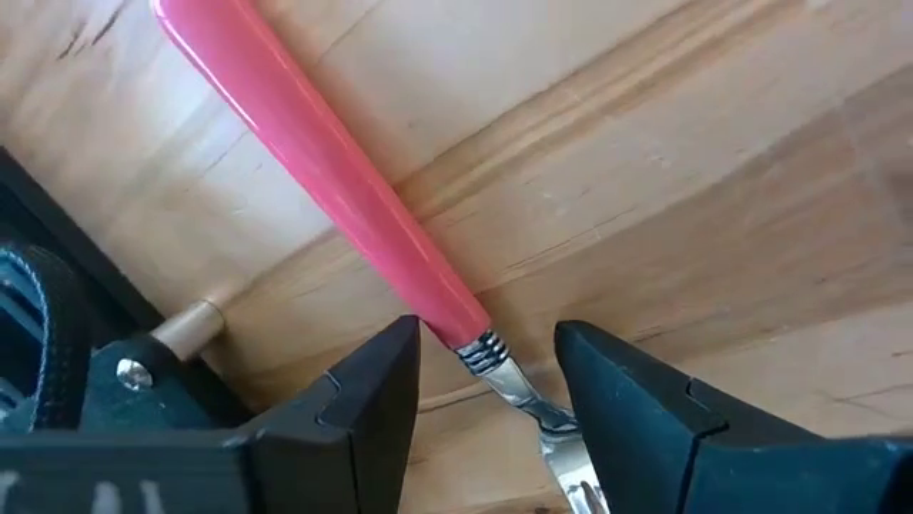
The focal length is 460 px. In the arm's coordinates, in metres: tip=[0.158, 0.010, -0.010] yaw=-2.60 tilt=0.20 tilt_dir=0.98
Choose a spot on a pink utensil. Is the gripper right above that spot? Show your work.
Pink utensil: at (328, 170)
Spot straight below the gripper: (502, 341)
Gap right in the image: about -0.034 m
Gap up in the image: about 0.042 m
Image right, in the arm's axes = (cos(yaw), sin(yaw)) = (cos(-2.60), sin(-2.60)) = (-0.857, -0.516)
Image up, in the arm's axes = (-sin(yaw), cos(yaw)) = (0.516, -0.857)
Move = gap right * image right + gap up * image up = -0.034 * (-0.857, -0.516) + 0.042 * (0.516, -0.857) = (0.051, -0.018) m
Target = tip + move = (0.158, 0.010) + (0.051, -0.018) = (0.209, -0.008) m
Distance to move = sqrt(0.051^2 + (-0.018)^2) = 0.054 m
Lined up (within 0.02 m)? 0.054 >= 0.02, so no
